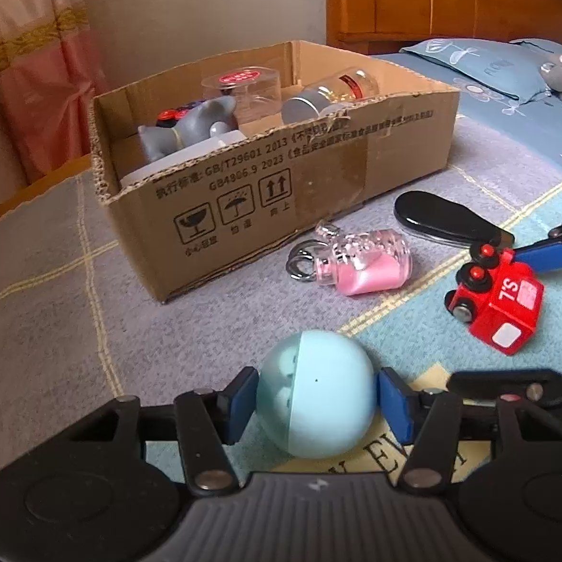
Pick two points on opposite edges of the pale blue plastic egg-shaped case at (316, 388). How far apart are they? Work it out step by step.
Actual span ~ 5.3 cm
Edges: (316, 329), (316, 459)
Span in the image = 459 - 329 = 130 px
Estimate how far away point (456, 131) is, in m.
0.342
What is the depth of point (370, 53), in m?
0.909
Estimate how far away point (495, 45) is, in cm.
89.8
